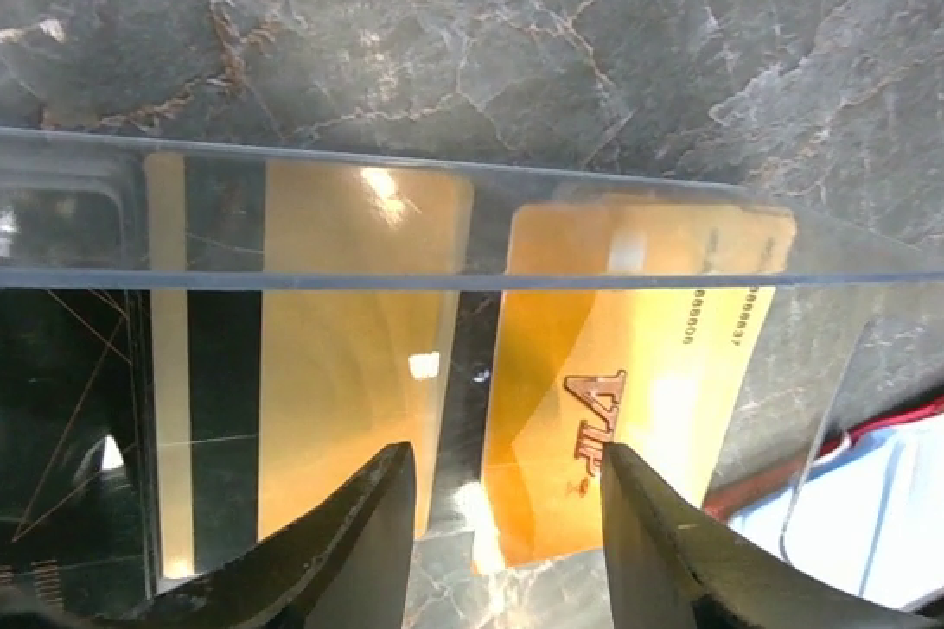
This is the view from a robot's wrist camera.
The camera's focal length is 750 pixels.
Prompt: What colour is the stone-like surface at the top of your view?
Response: Dark grey with pale veins

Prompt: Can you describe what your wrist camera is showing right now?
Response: Two gold-coloured cards lie side by side beyond my dark gripper fingers, one with a dark stripe and the other with raised lettering. A clear plastic holder or box with shiny edges is around them, on a veined stone-like surface. Something pale blue with a red edge is at the lower right, and bright light reflects off several spots.

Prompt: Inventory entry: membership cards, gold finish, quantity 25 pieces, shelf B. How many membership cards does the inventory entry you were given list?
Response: 25 pieces

Prompt: Which way, and how far, should the hand shift sideways to be centered on the credit cards located at (626,386)? In centimeters, please.
Response: 2.7 right

Prompt: How far to go forward till I'm level with the credit cards located at (626,386)? In centimeters, please. Digits only.
Response: 2.3

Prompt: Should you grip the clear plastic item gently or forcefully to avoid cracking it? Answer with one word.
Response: Gently

